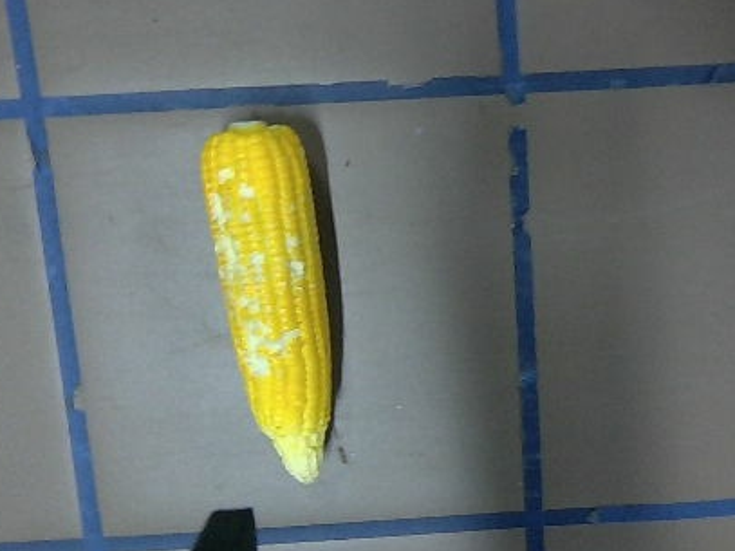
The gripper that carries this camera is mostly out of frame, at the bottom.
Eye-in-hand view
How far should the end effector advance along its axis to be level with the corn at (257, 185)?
Something like 22 cm.

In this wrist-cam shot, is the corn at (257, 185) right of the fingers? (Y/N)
N

